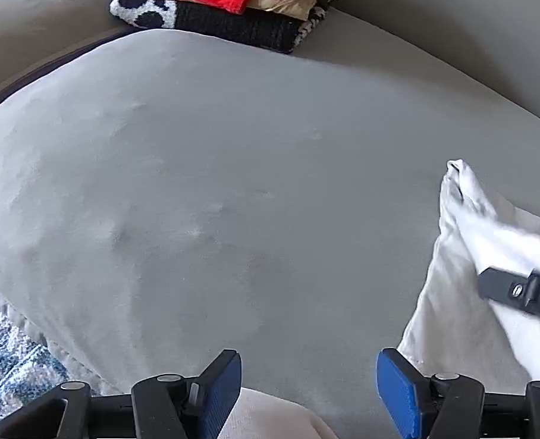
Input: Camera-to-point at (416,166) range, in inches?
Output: 15.4 inches
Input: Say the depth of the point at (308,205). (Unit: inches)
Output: 12.7 inches
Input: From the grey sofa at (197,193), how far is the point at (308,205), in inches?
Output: 3.2 inches
